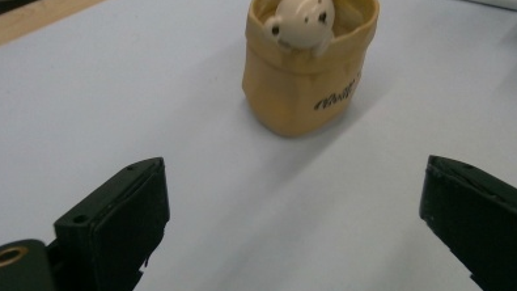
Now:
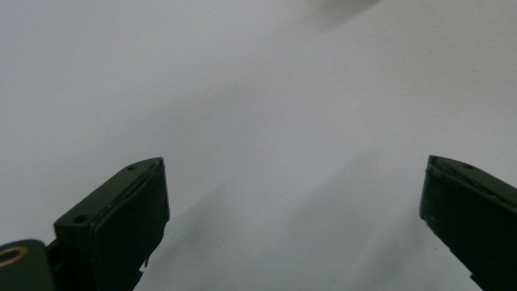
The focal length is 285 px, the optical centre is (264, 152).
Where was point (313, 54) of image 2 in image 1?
[262, 222]
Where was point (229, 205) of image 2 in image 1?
out of view
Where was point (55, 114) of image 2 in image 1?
out of view
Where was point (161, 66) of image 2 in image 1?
hidden
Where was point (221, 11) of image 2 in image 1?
[178, 171]
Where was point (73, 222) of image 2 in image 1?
on the gripper
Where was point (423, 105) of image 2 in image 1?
[361, 279]
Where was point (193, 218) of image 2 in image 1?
out of view
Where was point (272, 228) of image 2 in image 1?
out of view
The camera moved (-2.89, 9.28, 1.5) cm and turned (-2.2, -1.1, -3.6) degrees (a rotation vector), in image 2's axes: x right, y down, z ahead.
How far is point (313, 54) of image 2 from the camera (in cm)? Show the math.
In image 1: (262, 222)
Lens distortion: small
Without the rotation = (262, 222) rotated by (2.2, 1.1, 3.6) degrees = (263, 210)
Disparity in y = 210 - 54 = 156 px
Pixels from centre = 210 - 152 = 58 px
Depth = (focal length · move down - pixels from centre · move ahead) / disparity = (285 · 9.28 - 58 · 1.5) / 156 = (2644.8 - 87) / 156 = 2557.8 / 156 = 16.4 cm
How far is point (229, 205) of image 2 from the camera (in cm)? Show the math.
In image 1: out of view, so can't triangulate
Depth ≈ 11.9 cm
